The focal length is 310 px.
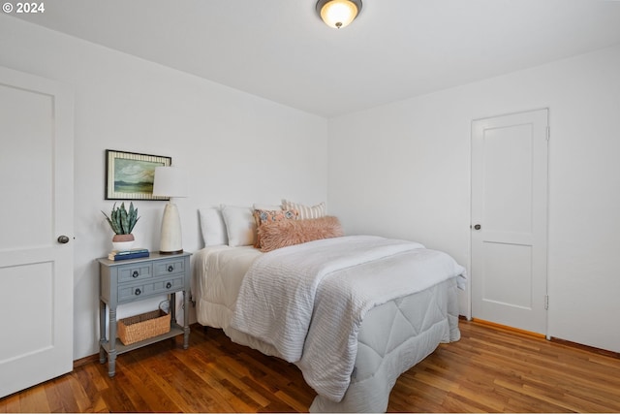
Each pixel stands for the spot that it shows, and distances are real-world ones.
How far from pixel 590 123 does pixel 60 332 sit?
14.0 feet

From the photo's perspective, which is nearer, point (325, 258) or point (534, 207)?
point (325, 258)

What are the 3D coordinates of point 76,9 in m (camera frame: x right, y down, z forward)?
(-1.47, -1.24, 1.93)

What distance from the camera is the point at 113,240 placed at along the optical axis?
2260 millimetres

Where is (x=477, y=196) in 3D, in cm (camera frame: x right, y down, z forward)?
(169, -11, 311)

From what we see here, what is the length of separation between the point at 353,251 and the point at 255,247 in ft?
3.16

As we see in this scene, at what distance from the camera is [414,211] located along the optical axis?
3.54m

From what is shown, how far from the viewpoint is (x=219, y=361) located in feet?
7.56

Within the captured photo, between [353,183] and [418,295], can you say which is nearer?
[418,295]

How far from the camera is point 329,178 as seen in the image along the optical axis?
4449 millimetres

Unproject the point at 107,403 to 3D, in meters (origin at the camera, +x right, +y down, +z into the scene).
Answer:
(-1.19, 1.16, 1.81)

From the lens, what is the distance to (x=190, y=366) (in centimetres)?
224

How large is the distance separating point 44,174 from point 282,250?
1.66 m

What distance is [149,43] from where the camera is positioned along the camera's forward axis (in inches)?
92.6

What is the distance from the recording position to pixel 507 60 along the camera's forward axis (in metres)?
2.63

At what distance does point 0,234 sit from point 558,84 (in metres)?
4.28

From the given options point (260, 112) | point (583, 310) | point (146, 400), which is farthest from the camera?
point (260, 112)

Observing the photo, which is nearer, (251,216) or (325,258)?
(325,258)

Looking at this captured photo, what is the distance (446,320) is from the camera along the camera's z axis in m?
2.34

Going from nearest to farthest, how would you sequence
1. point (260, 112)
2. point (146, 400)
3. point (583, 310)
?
point (146, 400), point (583, 310), point (260, 112)

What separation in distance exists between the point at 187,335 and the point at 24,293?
1.11m

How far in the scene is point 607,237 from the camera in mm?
2441

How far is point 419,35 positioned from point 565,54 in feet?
4.43
